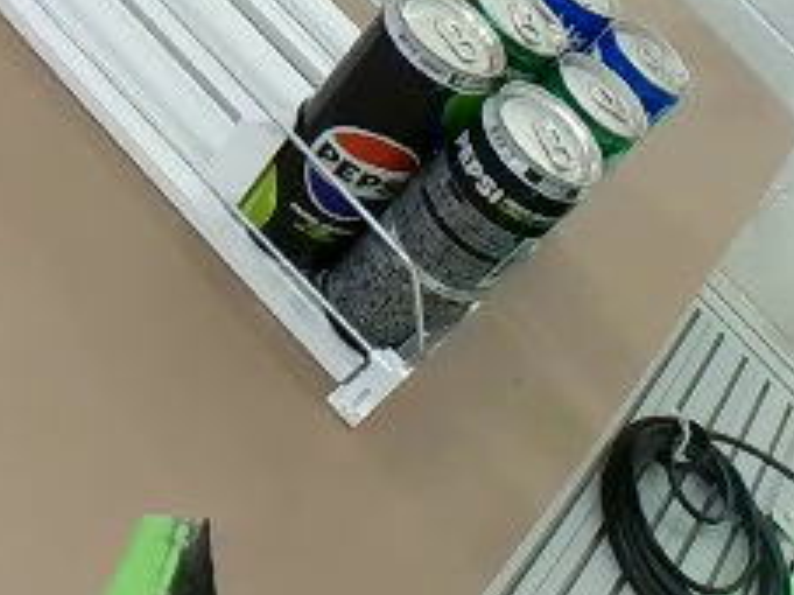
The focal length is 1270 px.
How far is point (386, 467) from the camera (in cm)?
54.0
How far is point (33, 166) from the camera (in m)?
0.538
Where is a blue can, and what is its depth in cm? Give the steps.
Location: (634, 54)
Opposite edges: (612, 23), (677, 101)
Apparent size = √((677 − 612)² + (101 − 23)²) = 102 px
Real size ≈ 5.1 cm
Depth = focal length × real size ÷ apparent size = 1270 × 5.1 ÷ 102 = 63.5 cm
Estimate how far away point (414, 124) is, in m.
0.510
